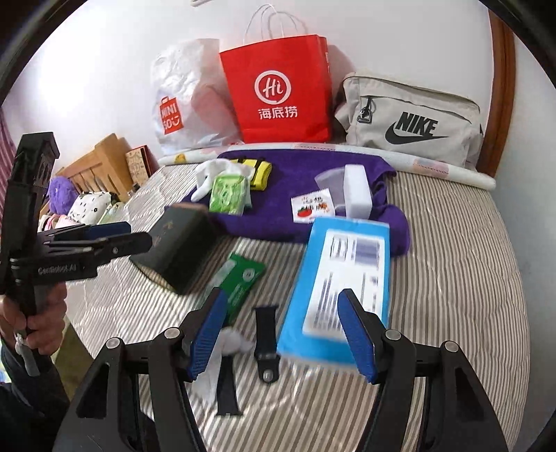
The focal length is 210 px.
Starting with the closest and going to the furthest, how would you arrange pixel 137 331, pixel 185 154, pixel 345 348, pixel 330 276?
pixel 345 348 < pixel 330 276 < pixel 137 331 < pixel 185 154

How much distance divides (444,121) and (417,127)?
6.9 centimetres

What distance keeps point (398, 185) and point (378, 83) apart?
225 millimetres

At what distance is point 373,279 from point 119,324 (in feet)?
1.17

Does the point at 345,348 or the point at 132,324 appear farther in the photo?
the point at 132,324

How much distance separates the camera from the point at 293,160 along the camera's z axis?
1.358 ft

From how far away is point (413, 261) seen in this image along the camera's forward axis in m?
0.25

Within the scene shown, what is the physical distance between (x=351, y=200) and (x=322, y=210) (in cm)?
6.0

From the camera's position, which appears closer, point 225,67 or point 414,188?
point 414,188

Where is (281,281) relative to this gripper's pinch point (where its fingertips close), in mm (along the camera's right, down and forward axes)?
(-1, 20, 135)

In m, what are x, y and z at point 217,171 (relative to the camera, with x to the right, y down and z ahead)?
(-0.118, -0.117, 0.365)

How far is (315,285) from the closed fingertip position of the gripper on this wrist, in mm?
65

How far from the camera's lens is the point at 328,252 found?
0.687ft

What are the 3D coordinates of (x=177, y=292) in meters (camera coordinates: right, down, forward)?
(-0.142, 0.076, 0.259)

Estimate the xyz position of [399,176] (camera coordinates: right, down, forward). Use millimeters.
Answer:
(236, -119, 372)

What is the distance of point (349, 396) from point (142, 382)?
248 mm

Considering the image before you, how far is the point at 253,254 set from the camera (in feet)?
0.98

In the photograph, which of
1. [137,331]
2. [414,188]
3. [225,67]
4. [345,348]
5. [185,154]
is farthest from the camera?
[185,154]

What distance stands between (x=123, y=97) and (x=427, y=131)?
3.490ft

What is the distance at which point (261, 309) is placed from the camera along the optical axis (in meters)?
0.24

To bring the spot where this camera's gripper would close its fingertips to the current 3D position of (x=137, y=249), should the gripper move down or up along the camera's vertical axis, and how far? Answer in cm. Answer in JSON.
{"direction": "up", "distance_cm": 2.5}

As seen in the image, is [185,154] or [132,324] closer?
[132,324]

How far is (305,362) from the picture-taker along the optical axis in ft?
0.52

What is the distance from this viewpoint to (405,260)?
0.826ft

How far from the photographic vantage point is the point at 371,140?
0.39 meters

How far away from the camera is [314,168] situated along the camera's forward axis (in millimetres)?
402

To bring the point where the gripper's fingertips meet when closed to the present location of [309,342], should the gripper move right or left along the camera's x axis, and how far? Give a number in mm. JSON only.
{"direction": "right", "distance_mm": 20}
